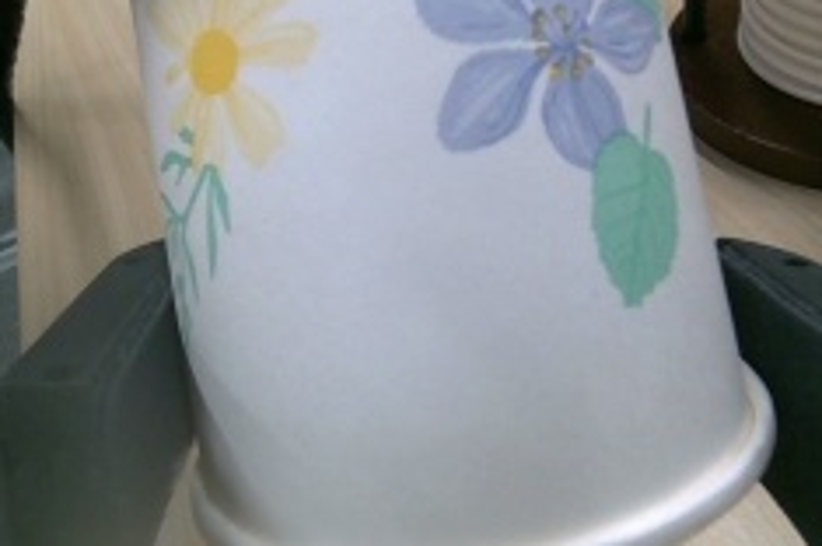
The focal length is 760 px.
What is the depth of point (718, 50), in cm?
23.3
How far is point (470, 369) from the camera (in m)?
0.052
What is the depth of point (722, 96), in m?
0.219
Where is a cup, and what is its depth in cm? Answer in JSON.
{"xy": [435, 222], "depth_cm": 5.3}
